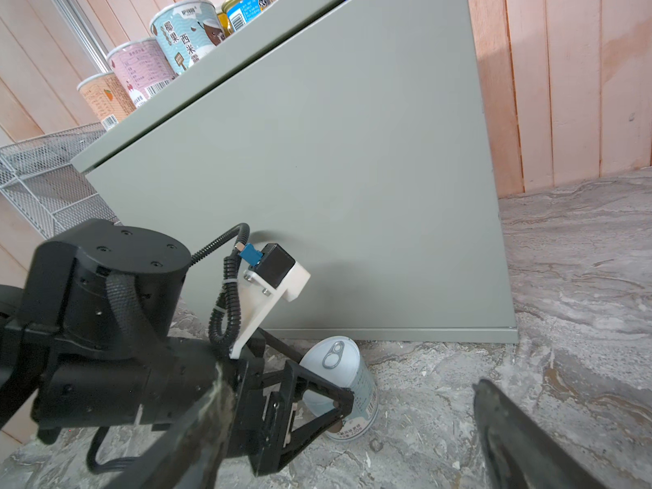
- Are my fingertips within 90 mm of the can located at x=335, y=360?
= No
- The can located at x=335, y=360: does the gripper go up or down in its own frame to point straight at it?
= Down
